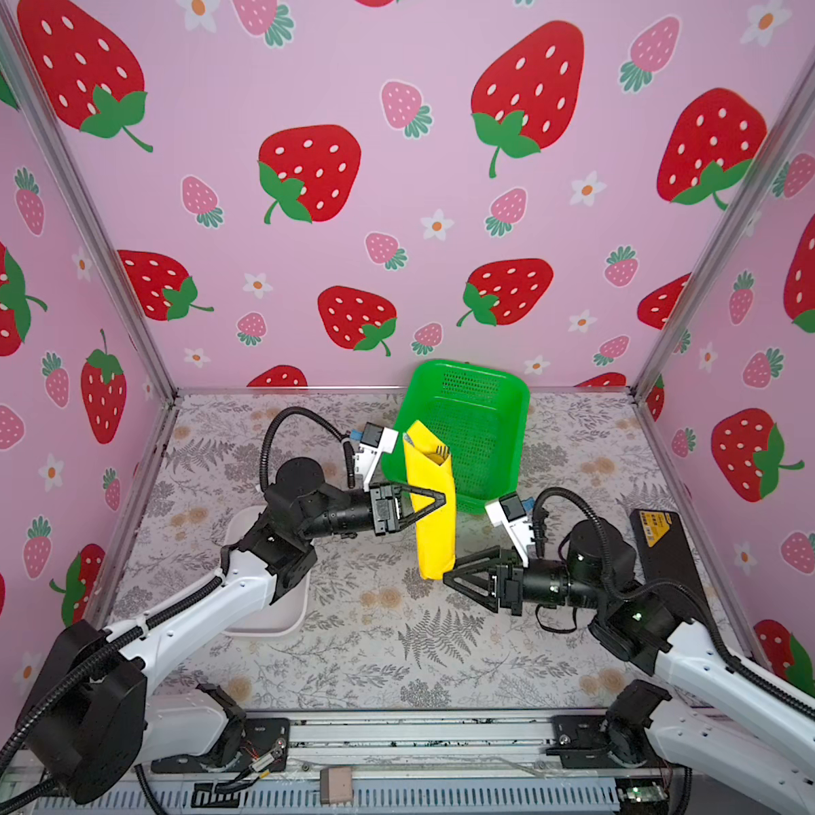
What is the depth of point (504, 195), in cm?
92.4
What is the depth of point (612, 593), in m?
0.558
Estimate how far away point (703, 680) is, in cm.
51.1
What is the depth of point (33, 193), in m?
0.801
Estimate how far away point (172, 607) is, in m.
0.489
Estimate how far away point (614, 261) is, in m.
1.023
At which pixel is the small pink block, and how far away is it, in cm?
(335, 784), 70.1 cm
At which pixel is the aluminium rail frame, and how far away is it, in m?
(385, 761), 0.740 m
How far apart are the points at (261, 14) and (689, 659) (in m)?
1.004
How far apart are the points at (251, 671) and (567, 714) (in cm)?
52.3
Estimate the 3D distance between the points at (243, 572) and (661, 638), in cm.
46.9
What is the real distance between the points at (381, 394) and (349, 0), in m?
0.743
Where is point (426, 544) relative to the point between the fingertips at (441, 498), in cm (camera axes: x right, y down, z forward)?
-2.1, 6.0, -0.8
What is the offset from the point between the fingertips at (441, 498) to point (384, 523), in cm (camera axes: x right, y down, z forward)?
-7.7, 2.3, -5.8
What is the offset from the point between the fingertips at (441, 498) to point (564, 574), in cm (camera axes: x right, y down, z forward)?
15.0, 9.0, -4.9
